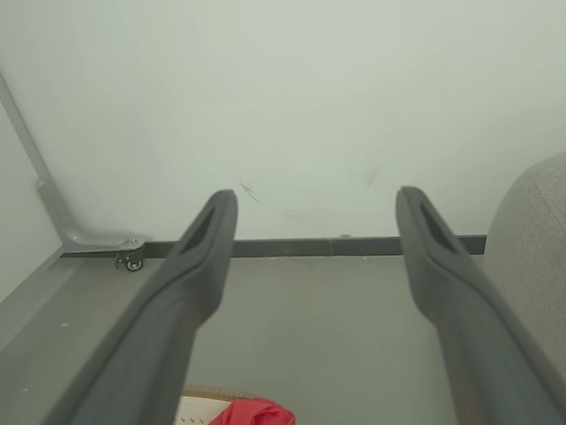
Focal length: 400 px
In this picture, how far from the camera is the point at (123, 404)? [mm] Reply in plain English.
The depth of the point at (123, 404) is 63mm.
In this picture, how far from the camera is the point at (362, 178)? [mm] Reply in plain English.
The depth of the point at (362, 178) is 801mm.
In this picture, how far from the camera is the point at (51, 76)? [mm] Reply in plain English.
The depth of the point at (51, 76) is 843mm.
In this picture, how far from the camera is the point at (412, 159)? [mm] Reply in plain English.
The depth of the point at (412, 159) is 756mm.
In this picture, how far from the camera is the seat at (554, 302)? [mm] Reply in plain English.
The depth of the seat at (554, 302) is 326mm.
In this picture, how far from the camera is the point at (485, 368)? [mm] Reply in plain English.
The depth of the point at (485, 368) is 64mm.
